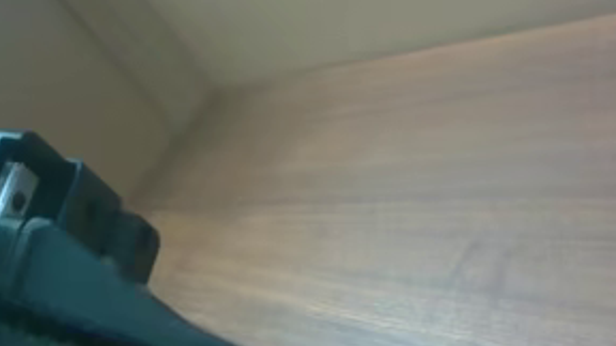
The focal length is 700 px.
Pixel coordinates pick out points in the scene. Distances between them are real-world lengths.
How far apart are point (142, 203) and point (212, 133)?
0.15m

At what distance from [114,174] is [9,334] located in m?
0.94

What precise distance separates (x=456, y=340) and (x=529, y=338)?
51 millimetres

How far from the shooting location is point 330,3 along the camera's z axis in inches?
35.65

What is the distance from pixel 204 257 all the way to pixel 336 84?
11.81 inches

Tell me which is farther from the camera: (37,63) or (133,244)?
(37,63)

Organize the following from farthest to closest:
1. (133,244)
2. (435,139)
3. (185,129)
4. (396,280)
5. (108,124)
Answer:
1. (185,129)
2. (108,124)
3. (435,139)
4. (396,280)
5. (133,244)

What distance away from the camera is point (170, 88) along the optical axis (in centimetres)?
112.3

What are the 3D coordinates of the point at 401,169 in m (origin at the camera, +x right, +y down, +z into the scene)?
(0.089, -0.003, 0.731)

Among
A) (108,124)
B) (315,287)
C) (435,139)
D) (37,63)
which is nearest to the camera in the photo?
(315,287)

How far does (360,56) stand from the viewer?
0.95 m

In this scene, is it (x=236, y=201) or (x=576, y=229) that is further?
(x=236, y=201)

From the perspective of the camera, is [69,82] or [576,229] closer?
[576,229]

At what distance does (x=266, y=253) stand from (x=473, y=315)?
0.27 metres

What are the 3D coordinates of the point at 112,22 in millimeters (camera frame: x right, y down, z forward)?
(-309, -240, 1064)

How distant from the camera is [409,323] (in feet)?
1.89

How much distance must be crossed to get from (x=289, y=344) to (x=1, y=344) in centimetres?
49.7

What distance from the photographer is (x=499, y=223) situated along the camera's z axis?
606mm

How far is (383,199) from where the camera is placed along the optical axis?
0.71 meters

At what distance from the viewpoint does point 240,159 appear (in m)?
0.96

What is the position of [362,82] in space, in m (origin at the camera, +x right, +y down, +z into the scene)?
(0.065, -0.116, 0.917)

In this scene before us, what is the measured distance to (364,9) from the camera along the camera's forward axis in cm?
88.8

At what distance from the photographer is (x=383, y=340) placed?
0.58 m
